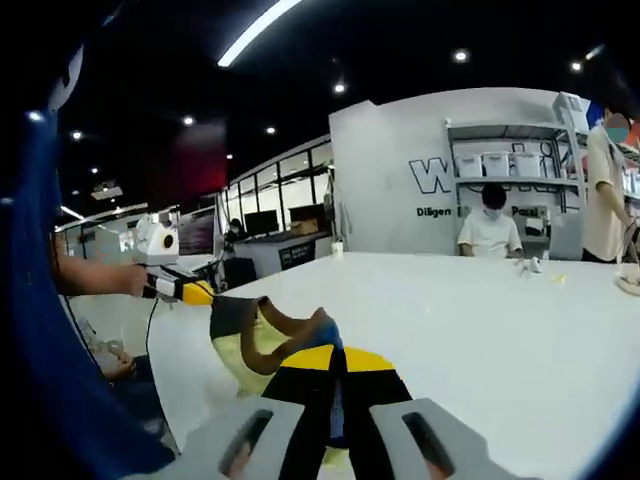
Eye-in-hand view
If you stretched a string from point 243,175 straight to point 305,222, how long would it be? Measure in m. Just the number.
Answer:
3.90
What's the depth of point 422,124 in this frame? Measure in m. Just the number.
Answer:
2.29
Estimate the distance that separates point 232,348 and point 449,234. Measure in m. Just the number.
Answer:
2.78
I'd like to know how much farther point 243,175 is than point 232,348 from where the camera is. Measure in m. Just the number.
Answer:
5.29
